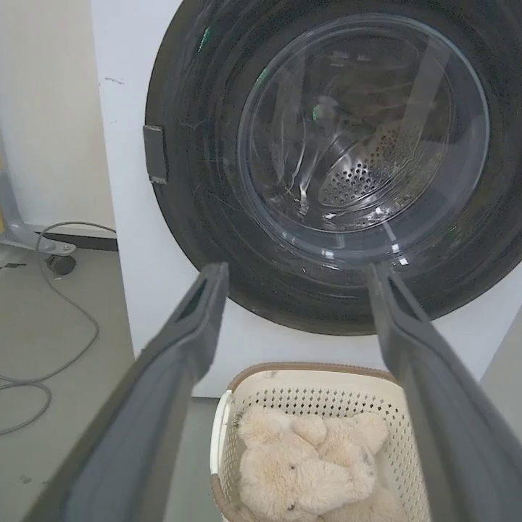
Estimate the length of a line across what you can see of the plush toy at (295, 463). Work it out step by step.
Physical size ≈ 16.2 cm
Edge pixels: (240, 463), (366, 463)
Size in pixels = 366 − 240 = 126 px
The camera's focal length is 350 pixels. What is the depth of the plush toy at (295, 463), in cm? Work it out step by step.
Depth = focal length × physical size ÷ size in pixels = 350 × 16.2 ÷ 126 = 45.0 cm
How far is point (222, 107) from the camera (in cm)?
38.9
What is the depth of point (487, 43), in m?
0.364
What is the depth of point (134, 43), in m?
0.361
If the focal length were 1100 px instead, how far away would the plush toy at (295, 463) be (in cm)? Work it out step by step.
Depth = focal length × physical size ÷ size in pixels = 1100 × 16.2 ÷ 126 = 141.4 cm
